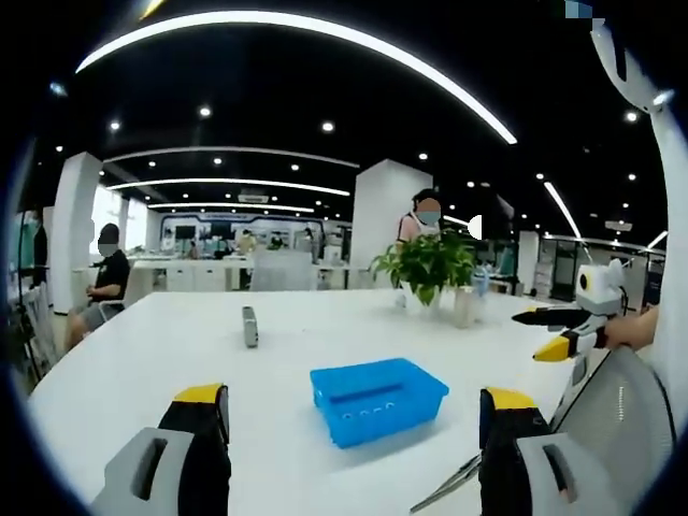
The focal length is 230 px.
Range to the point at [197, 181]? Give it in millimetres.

3690 millimetres.

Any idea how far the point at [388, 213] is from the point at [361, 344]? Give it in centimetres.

285.3 centimetres.

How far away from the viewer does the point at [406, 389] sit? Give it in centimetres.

34.9 centimetres.

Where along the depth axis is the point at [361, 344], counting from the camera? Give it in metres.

0.554 metres.

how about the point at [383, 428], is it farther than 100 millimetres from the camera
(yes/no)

Yes.

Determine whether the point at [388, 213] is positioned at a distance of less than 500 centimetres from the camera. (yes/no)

Yes.

